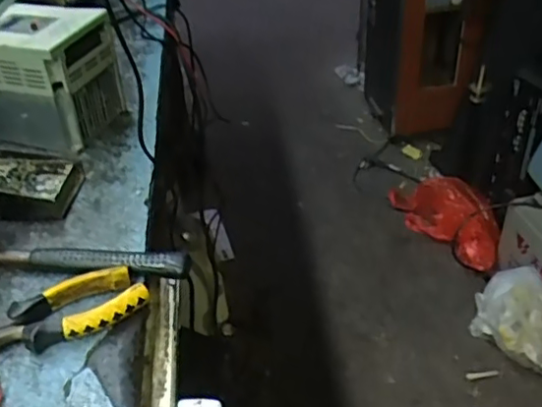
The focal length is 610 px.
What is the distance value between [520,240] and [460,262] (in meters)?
0.152

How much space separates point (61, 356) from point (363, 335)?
1.121 m

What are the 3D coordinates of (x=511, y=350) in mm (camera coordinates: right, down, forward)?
(501, 308, 1316)

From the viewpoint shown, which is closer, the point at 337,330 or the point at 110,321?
the point at 110,321

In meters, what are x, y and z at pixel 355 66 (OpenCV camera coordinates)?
(0.354, -0.577, 2.610)

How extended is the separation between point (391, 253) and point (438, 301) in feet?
0.551

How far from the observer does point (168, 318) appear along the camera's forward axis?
0.485m

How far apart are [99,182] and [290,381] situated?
2.914 feet

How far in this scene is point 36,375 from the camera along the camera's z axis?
40.8 centimetres

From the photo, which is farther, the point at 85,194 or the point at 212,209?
the point at 212,209

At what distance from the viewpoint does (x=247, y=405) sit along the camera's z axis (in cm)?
130.3

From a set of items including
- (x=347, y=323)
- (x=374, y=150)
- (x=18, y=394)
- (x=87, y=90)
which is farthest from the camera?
(x=374, y=150)

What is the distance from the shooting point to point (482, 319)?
4.571ft

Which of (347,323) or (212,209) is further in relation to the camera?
(212,209)

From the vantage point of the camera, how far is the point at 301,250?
5.827 feet

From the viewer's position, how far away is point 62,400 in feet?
1.284

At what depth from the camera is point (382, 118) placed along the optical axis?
2218 millimetres

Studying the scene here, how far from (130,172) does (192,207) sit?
1049 millimetres

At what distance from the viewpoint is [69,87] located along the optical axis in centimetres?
59.5

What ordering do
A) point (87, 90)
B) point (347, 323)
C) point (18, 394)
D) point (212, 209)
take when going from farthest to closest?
point (212, 209), point (347, 323), point (87, 90), point (18, 394)

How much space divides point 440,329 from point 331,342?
0.255 meters

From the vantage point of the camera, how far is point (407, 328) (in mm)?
1463

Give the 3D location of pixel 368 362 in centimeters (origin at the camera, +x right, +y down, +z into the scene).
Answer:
(21.5, 35.2, 137.5)
